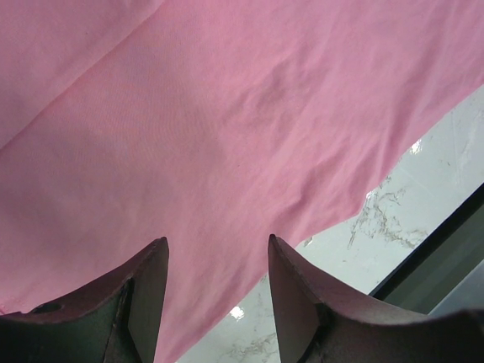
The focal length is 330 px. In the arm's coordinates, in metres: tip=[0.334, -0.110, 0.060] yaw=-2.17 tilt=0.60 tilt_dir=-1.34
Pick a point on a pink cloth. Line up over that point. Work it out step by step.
Pink cloth: pixel (112, 125)
Where the gripper would land: (179, 200)
Gap right in the picture ≈ -0.032 m
Gap up in the picture ≈ 0.047 m
Picture right, in the arm's axes = (cos(yaw), sin(yaw)) = (cos(-2.17), sin(-2.17)) = (-0.564, -0.826)
Picture up, in the arm's axes = (-sin(yaw), cos(yaw)) = (0.826, -0.564)
Move = gap right × picture right + gap up × picture up = -0.032 × (-0.564, -0.826) + 0.047 × (0.826, -0.564) = (0.057, 0.000) m
Target = tip + move = (0.334, -0.110) + (0.057, 0.000) = (0.391, -0.110) m
Distance to move = √(0.057² + 0.000²) = 0.057 m
Lined up already (within 0.02 m)? 0.057 ≥ 0.02, so no
